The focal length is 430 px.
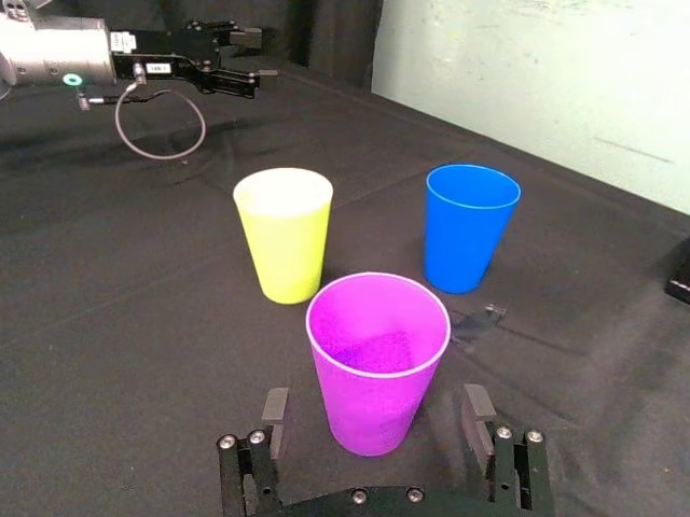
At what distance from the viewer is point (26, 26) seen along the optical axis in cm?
34.7

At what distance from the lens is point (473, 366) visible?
0.271m

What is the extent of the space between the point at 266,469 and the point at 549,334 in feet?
0.747

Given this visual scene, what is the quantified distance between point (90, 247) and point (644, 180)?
0.770m

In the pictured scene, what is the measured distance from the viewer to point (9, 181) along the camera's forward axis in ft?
1.456

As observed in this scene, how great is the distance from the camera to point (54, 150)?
0.505 m

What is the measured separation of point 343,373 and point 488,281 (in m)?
0.206

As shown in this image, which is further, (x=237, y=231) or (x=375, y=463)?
(x=237, y=231)

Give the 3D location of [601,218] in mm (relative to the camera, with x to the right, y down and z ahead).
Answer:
(249, -47, 416)

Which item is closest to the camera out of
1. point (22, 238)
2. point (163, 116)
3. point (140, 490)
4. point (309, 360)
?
point (140, 490)

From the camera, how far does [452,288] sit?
0.322 metres

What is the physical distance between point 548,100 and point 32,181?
779 millimetres

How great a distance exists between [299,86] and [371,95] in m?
0.127

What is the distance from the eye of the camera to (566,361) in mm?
277

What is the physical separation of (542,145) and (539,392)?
65.8cm

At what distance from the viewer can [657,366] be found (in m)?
0.276

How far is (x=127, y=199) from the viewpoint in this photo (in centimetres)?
42.1

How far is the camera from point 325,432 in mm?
233

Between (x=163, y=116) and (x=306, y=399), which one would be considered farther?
(x=163, y=116)

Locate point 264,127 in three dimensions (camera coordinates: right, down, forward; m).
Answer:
(-0.115, -0.188, 0.576)

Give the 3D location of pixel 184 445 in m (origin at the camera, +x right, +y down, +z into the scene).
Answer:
(-0.088, 0.096, 0.225)

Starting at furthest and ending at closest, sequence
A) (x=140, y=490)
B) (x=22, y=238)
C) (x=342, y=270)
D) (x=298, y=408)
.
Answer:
(x=22, y=238)
(x=342, y=270)
(x=298, y=408)
(x=140, y=490)
